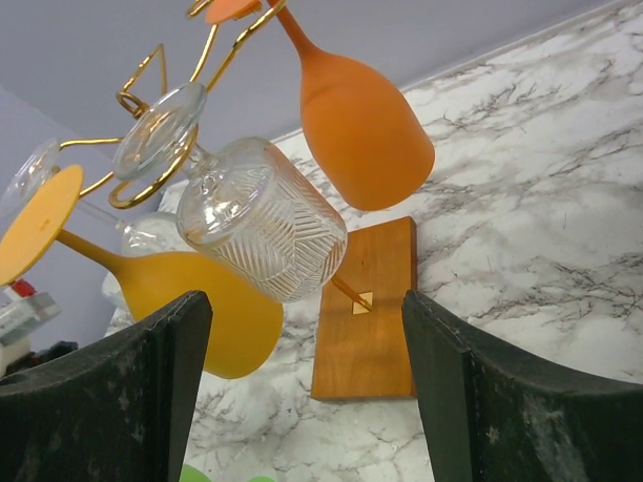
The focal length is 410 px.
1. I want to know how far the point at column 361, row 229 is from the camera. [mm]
538 millimeters
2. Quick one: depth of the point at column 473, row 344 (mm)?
91 millimeters
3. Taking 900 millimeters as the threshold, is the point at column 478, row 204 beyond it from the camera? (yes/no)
no
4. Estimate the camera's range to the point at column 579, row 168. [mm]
432 millimeters
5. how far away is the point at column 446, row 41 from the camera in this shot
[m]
0.614 meters
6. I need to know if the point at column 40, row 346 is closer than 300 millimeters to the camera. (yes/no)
no
